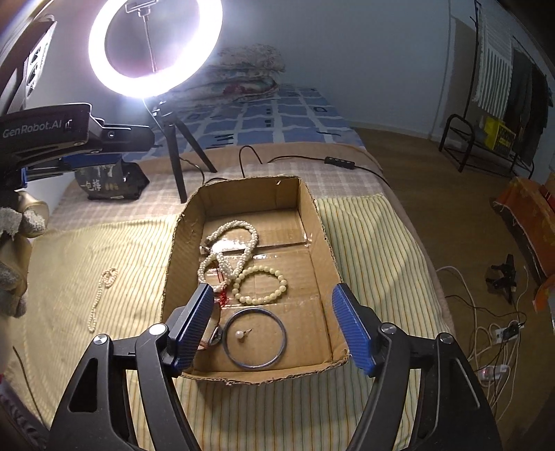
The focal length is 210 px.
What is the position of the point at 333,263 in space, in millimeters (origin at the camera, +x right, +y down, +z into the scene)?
(61, 34, 210)

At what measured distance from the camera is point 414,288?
24.1 cm

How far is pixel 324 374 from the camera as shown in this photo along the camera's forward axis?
0.185 m

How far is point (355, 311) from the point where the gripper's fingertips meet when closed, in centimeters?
5.6

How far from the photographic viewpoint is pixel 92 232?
0.345 meters

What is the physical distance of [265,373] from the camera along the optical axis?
0.177 metres

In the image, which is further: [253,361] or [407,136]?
[407,136]

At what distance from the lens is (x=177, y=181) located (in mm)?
389

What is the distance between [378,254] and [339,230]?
7.2 cm

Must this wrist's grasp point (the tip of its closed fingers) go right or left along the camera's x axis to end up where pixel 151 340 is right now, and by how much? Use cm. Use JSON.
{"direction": "left", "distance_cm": 4.8}

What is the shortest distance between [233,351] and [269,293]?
0.084 m

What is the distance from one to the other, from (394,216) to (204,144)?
0.563 m

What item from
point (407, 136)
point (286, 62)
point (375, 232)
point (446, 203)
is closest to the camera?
point (375, 232)

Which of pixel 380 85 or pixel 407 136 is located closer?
pixel 380 85

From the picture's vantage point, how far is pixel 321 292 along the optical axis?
243 mm

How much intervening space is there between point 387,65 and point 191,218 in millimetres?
1759

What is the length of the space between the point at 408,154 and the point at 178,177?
4.817ft

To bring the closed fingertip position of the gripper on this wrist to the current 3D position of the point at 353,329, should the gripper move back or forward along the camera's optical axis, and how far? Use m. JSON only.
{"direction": "back", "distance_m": 0.047}

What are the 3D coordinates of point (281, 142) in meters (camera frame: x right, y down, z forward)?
(0.025, -0.252, 0.576)

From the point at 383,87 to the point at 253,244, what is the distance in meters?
1.716

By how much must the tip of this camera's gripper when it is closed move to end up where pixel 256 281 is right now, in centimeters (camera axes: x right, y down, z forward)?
(-2.2, 2.9, 13.6)

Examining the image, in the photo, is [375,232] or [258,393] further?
[375,232]

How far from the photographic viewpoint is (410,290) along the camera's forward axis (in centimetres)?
24.0

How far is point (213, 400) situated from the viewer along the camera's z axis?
16.8 centimetres

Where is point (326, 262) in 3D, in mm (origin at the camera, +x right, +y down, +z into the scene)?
(59, 35, 228)

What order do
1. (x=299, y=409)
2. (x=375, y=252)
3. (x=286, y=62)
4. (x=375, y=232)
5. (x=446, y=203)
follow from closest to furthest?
1. (x=299, y=409)
2. (x=375, y=252)
3. (x=375, y=232)
4. (x=446, y=203)
5. (x=286, y=62)

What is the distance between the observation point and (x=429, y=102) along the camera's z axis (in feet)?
3.980
